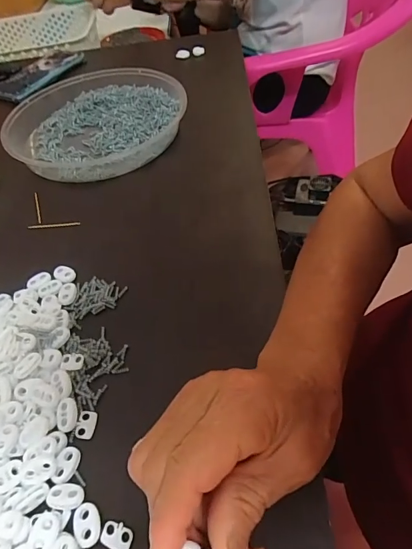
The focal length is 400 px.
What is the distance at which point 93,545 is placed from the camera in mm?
240

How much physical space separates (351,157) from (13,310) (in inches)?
48.63

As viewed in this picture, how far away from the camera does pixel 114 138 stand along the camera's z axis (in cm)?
50.4

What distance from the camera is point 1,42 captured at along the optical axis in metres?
0.93

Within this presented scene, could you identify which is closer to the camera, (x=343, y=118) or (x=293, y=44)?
(x=293, y=44)

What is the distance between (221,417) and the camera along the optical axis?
0.18m

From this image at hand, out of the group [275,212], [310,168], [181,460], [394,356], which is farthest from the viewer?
[310,168]

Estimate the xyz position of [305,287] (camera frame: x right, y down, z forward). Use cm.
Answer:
(6.9, 0.8, 28.2)

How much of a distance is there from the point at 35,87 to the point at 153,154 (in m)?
0.32

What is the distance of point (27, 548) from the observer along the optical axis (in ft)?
0.77

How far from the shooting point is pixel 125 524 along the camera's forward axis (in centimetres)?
24.6

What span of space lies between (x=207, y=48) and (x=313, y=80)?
1.747 ft

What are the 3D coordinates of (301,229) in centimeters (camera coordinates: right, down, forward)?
(18.1, -8.7, 77.5)

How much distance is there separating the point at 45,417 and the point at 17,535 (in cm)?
6.9

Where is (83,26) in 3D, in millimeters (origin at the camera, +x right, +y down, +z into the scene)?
(-289, -589, 916)

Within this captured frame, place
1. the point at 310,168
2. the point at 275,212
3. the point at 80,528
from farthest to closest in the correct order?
the point at 310,168, the point at 275,212, the point at 80,528

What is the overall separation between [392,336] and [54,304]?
0.889 feet

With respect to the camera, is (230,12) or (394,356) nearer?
(394,356)

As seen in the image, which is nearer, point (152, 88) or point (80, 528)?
point (80, 528)

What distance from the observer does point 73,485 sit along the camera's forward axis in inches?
10.22

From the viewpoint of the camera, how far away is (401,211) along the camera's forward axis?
0.964ft

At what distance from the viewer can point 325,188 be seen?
0.79 metres

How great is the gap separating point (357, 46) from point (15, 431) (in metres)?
0.98
